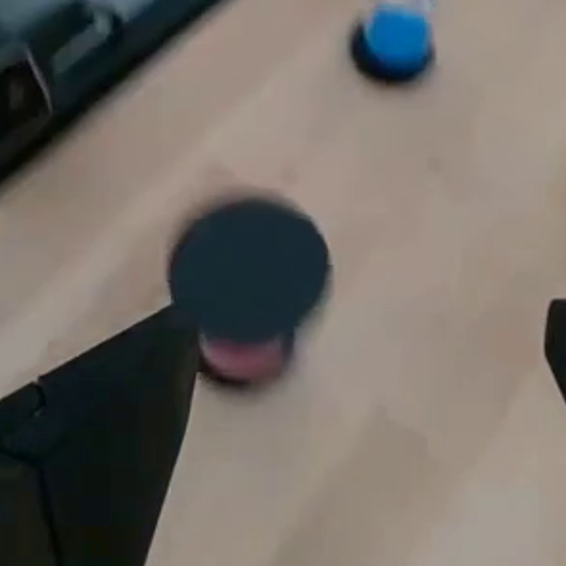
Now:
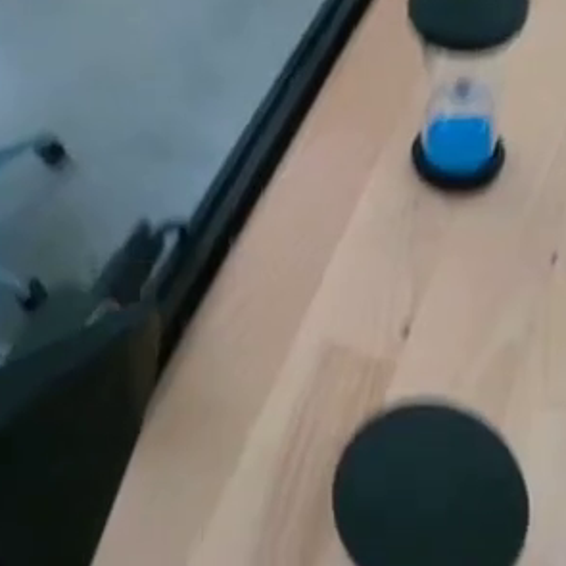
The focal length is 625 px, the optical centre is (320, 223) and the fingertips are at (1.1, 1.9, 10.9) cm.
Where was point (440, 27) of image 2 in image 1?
out of view
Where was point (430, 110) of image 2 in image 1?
out of view
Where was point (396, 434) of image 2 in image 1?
[241, 222]
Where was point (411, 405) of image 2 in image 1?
[261, 202]
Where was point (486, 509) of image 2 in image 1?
[292, 279]
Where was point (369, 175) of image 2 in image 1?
[308, 36]
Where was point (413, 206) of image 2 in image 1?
[336, 77]
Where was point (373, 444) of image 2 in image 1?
[219, 225]
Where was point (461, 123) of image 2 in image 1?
[403, 18]
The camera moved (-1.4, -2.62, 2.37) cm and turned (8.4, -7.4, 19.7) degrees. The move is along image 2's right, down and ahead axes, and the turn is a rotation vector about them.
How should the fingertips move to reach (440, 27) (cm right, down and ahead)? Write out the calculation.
Match in image 1: out of view, so can't triangulate
Depth by eye: about 23.1 cm
Right of the camera = (x - centre x) * depth / focal length = (440 - 320) * 23.1 / 625 = 4.4 cm
Down from the camera = (y - centre y) * depth / focal length = (27 - 223) * 23.1 / 625 = -7.2 cm
From the fingertips = (right, down, depth) - fingertips = (4.4, -7.2, 23.1) - (1.1, 1.9, 10.9) = (3.3, -9.1, 12.2) cm
Between the fingers? no
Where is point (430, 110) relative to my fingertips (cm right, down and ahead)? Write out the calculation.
Match in image 1: out of view, so can't triangulate
Depth by eye: about 29.4 cm
Right of the camera = (x - centre x) * depth / focal length = (430 - 320) * 29.4 / 625 = 5.2 cm
Down from the camera = (y - centre y) * depth / focal length = (110 - 223) * 29.4 / 625 = -5.3 cm
From the fingertips = (right, down, depth) - fingertips = (5.2, -5.3, 29.4) - (1.1, 1.9, 10.9) = (4.1, -7.2, 18.5) cm
Between the fingers? no
